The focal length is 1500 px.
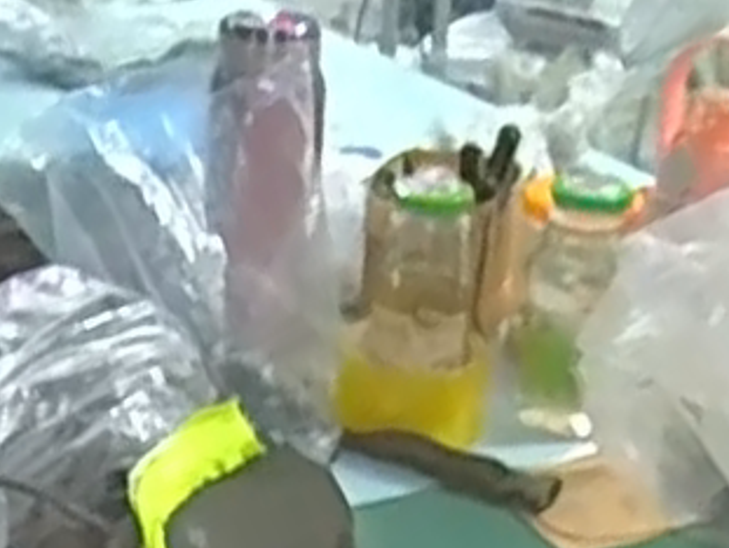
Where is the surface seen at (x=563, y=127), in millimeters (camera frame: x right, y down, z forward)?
(164, -121, 1271)

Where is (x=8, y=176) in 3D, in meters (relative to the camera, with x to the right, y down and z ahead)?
(-0.219, -0.060, 0.914)

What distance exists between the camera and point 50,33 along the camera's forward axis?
1718 millimetres

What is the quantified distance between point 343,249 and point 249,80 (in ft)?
0.677

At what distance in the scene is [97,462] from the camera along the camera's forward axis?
0.741 meters

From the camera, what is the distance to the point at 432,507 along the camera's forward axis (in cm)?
86.1

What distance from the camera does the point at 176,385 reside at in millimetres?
817

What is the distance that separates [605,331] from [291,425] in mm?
230

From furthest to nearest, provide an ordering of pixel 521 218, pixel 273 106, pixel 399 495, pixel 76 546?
pixel 521 218 → pixel 273 106 → pixel 399 495 → pixel 76 546

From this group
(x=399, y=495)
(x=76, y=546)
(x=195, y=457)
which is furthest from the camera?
(x=399, y=495)

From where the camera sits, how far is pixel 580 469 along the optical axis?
3.065 ft

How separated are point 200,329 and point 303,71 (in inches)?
7.21

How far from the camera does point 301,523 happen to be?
72.6 centimetres

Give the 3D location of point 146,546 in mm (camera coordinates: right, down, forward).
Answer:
(-93, 117, 629)

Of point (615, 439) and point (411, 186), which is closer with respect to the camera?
point (615, 439)

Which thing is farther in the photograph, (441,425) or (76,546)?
(441,425)

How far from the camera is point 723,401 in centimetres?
72.2

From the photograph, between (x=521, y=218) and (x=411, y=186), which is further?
(x=521, y=218)

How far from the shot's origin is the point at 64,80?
67.22 inches

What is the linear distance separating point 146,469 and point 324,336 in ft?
0.960

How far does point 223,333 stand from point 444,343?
5.37 inches

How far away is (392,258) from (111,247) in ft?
0.577

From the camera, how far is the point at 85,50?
172.0 cm
